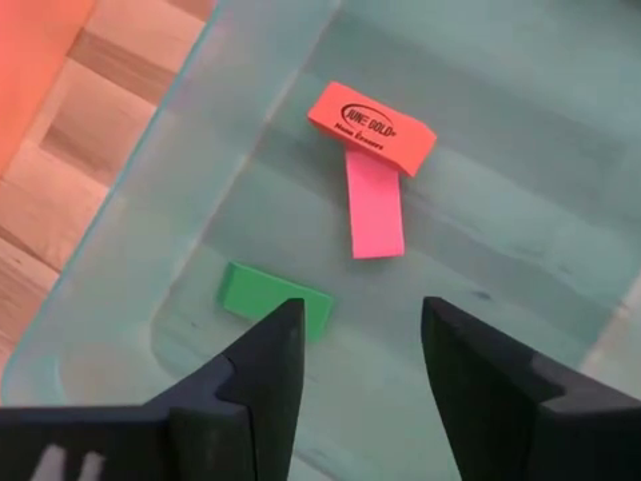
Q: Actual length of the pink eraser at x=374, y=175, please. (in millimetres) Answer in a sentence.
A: At full length, the pink eraser at x=374, y=175 measures close to 42 mm.
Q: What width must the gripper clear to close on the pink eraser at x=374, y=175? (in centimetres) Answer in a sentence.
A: The pink eraser at x=374, y=175 is approximately 2.0 cm in width.
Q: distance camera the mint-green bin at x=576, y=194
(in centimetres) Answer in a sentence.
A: The depth of the mint-green bin at x=576, y=194 is 18.0 cm.
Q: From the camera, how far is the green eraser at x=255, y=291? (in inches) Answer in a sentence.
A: The camera sees the green eraser at x=255, y=291 at a depth of 7.2 in.
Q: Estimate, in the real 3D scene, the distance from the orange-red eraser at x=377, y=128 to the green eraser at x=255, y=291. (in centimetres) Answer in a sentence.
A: The orange-red eraser at x=377, y=128 and the green eraser at x=255, y=291 are 8.4 cm apart.
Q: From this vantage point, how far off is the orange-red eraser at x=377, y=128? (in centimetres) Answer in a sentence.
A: Seen from the camera, the orange-red eraser at x=377, y=128 lies at a depth of 17.4 cm.
